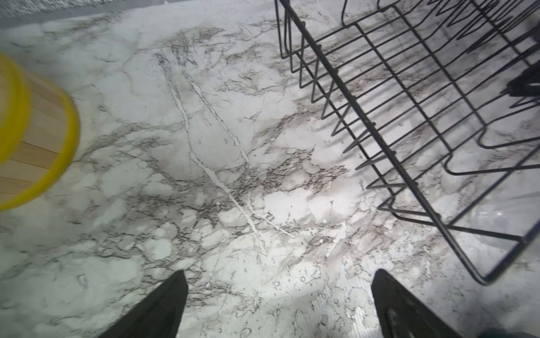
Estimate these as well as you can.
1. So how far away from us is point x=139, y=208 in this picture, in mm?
Somewhere near 223 mm.
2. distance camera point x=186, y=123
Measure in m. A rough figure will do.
Somewhere near 0.25 m.
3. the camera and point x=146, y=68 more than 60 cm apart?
No
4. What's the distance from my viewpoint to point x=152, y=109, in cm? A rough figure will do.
Around 25 cm.
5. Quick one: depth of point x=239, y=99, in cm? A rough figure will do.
That's 26 cm.
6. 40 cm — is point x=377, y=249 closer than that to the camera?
Yes
